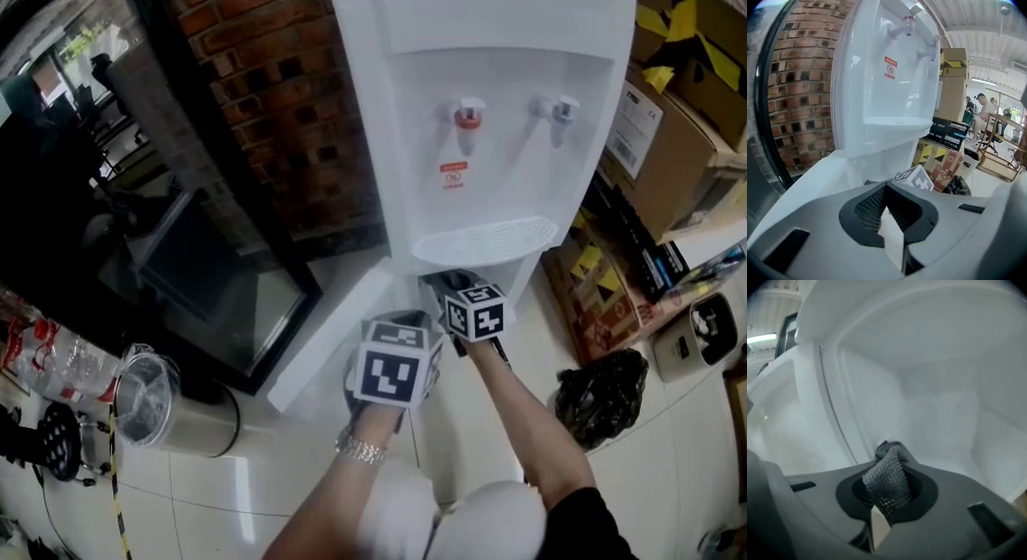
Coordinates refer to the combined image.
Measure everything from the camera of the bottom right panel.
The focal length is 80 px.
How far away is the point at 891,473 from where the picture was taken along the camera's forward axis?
72mm

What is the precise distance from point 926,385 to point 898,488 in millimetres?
200

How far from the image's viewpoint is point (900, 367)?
0.185m

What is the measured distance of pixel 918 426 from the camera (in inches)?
8.37

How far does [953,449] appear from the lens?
18.4 cm

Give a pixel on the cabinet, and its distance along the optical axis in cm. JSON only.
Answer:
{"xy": [948, 388], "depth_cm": 15.3}

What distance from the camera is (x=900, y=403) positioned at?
0.210m

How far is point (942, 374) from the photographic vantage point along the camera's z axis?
0.490 ft

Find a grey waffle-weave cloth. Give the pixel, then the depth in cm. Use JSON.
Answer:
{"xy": [887, 476], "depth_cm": 6.9}

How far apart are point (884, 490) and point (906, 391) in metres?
0.201

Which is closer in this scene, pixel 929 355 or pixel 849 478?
pixel 849 478

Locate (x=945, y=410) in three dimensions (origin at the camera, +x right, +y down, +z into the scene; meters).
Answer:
(0.139, -0.023, 0.170)

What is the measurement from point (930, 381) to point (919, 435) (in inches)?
5.62

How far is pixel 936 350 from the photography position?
0.443 ft

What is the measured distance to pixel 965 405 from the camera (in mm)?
144

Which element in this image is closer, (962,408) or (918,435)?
(962,408)

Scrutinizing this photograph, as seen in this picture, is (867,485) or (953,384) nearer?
(867,485)

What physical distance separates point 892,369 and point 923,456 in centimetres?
26.2

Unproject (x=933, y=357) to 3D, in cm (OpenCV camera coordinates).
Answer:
(10.4, -14.2, 14.5)
